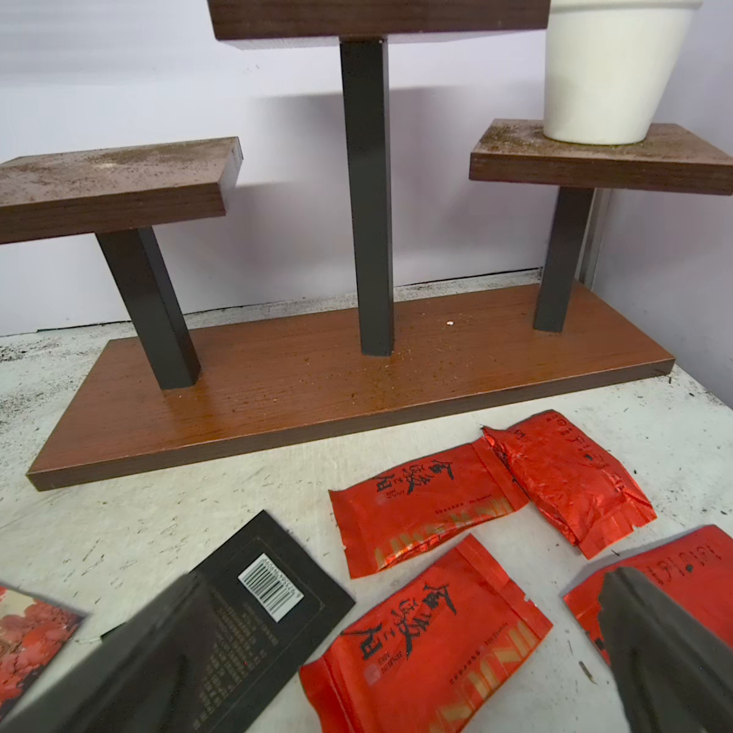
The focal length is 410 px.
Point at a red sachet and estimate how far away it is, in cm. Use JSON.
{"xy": [408, 673], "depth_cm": 16.9}
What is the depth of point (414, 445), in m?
0.287
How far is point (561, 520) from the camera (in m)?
0.224
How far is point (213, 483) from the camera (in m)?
0.266
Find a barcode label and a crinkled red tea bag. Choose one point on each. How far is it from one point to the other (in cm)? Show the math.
Barcode label: at (261, 578), depth ≈ 21.3 cm
Crinkled red tea bag: at (400, 512), depth ≈ 23.2 cm
Difference in the image plane ≈ 7.6 cm
Depth difference = 23.2 - 21.3 = 1.9 cm
Total distance = √(difference in the image plane² + depth difference²) = √(7.6² + 1.9²) = 7.8 cm
